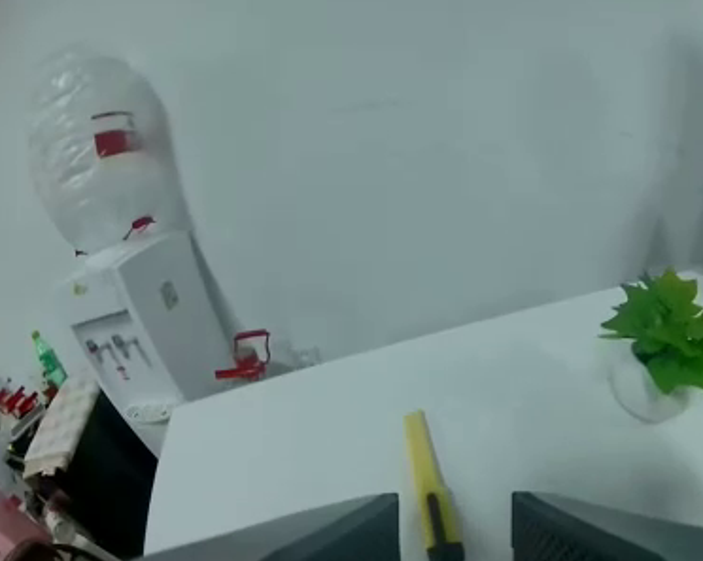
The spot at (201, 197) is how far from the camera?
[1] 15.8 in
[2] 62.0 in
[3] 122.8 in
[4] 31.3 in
[4]
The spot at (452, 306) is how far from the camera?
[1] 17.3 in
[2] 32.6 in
[2]
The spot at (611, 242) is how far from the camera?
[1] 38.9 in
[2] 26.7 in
[2]
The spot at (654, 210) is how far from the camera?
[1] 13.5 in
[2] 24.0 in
[2]
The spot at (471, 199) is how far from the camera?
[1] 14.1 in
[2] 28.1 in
[2]
